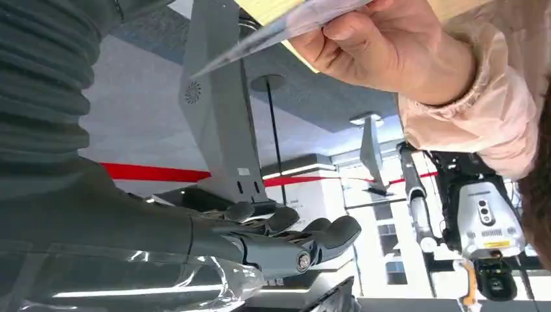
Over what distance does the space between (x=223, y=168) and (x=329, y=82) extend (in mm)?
1877

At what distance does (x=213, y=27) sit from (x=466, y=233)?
1629 millimetres

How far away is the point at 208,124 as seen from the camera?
3.569ft

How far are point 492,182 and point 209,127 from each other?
1509 mm

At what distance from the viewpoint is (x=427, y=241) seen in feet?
5.238

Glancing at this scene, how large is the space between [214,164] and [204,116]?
202 mm

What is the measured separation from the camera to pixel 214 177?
1047mm

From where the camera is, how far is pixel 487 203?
147.6 cm

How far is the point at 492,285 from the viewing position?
1.502 metres

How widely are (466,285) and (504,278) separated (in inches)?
7.93

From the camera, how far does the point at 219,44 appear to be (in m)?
1.184

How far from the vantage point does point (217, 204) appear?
985 millimetres

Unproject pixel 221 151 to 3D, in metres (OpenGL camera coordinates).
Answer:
(-0.203, 0.023, -1.040)

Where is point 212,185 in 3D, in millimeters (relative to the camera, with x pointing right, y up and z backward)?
(-236, -102, -1048)

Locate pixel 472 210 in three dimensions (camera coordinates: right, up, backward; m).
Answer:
(1.057, -0.284, -1.498)

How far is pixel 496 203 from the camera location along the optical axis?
1468 millimetres

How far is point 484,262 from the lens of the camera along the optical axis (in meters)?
1.517
